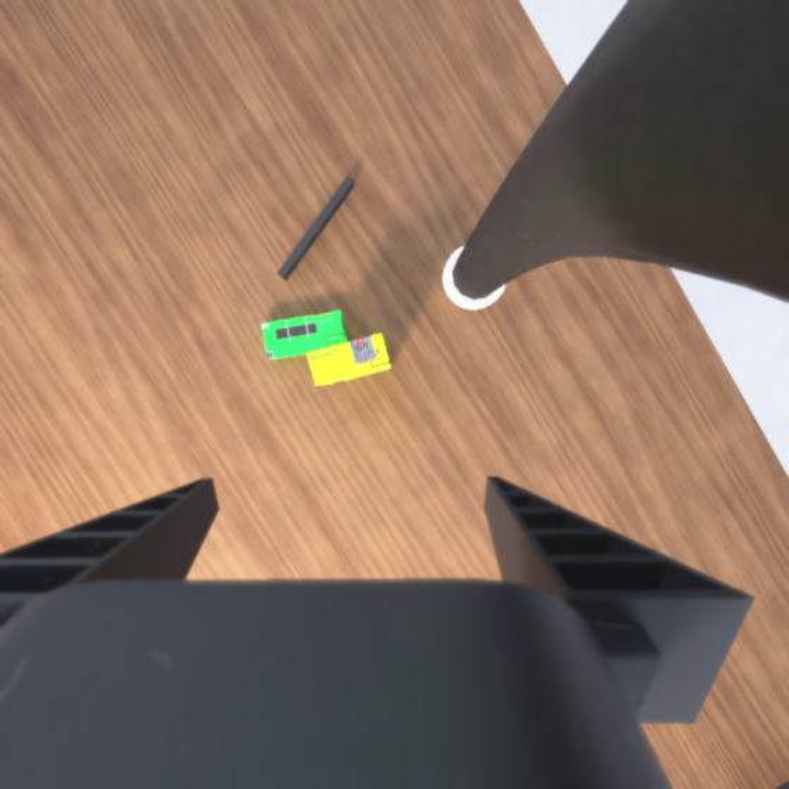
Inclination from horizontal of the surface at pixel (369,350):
0 deg
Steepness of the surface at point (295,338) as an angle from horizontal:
0 deg
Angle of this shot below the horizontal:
87 deg
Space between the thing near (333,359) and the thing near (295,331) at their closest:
0.8 cm
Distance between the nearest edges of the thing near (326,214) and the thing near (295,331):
5.9 cm
